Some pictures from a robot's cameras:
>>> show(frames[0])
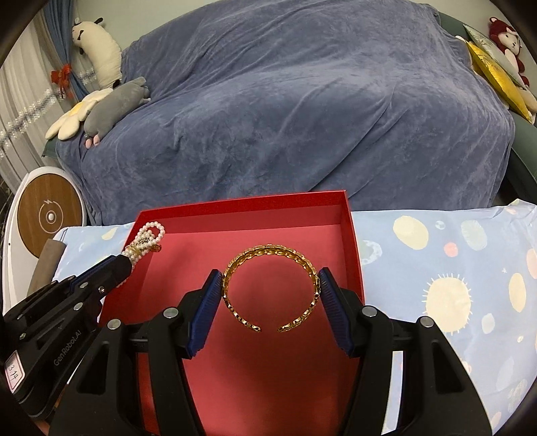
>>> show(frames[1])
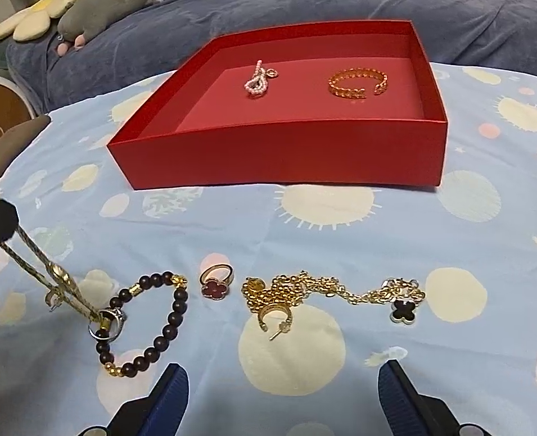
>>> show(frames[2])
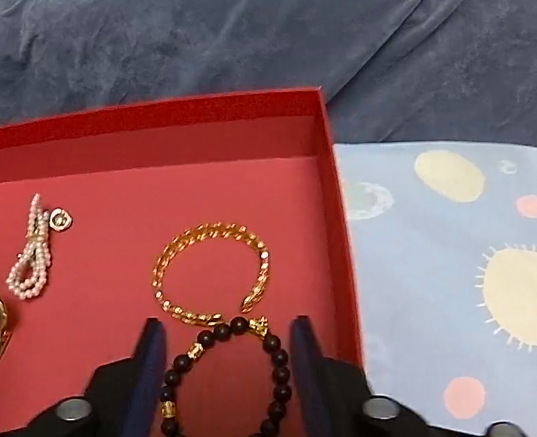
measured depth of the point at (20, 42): 0.605 m.
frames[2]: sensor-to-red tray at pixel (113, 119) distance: 0.237 m.
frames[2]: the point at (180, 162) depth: 0.262 m.
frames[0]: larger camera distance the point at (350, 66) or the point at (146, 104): The point at (146, 104).
